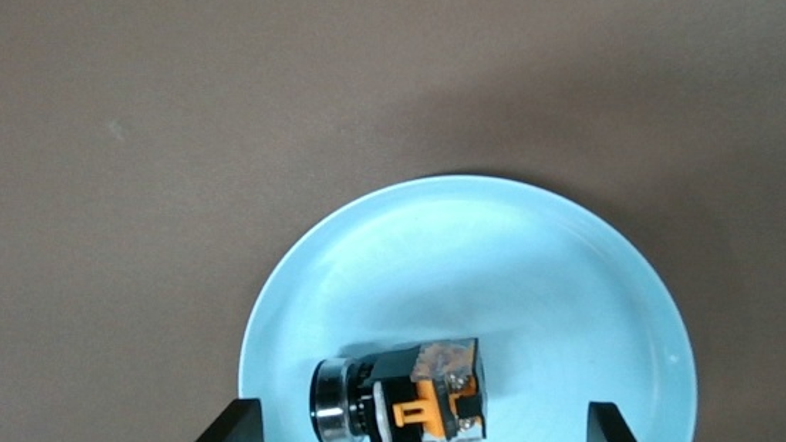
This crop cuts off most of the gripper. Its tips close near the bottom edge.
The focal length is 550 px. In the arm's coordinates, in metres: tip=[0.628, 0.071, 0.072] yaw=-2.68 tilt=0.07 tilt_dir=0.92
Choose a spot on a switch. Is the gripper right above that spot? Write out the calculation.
Switch: pixel (401, 398)
Going straight down, the gripper lands at: (439, 377)
Offset right in the picture ≈ -0.015 m
Offset up in the picture ≈ -0.008 m
Picture right, in the arm's axes = (cos(yaw), sin(yaw)) = (cos(-2.68), sin(-2.68)) = (-0.895, -0.445)
Picture up, in the arm's axes = (-sin(yaw), cos(yaw)) = (0.445, -0.895)
Move = offset right · picture right + offset up · picture up = -0.015 · (-0.895, -0.445) + (-0.008) · (0.445, -0.895) = (0.010, 0.014) m
Goal = tip + move = (0.628, 0.071) + (0.010, 0.014) = (0.638, 0.085) m
Length of the move = √(0.010² + 0.014²) = 0.017 m
Lined up (within 0.02 m)? 0.017 < 0.02, so yes
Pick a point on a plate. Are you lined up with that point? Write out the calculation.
Plate: pixel (569, 276)
Going straight down, the gripper lands at: (439, 377)
Offset right in the picture ≈ 0.051 m
Offset up in the picture ≈ 0.033 m
Picture right, in the arm's axes = (cos(yaw), sin(yaw)) = (cos(-2.68), sin(-2.68)) = (-0.895, -0.445)
Picture up, in the arm's axes = (-sin(yaw), cos(yaw)) = (0.445, -0.895)
Move = offset right · picture right + offset up · picture up = 0.051 · (-0.895, -0.445) + 0.033 · (0.445, -0.895) = (-0.031, -0.052) m
Goal = tip + move = (0.628, 0.071) + (-0.031, -0.052) = (0.597, 0.019) m
Length of the move = √((-0.031)² + (-0.052)²) = 0.061 m
Lined up (within 0.02 m)? 0.061 ≥ 0.02, so no
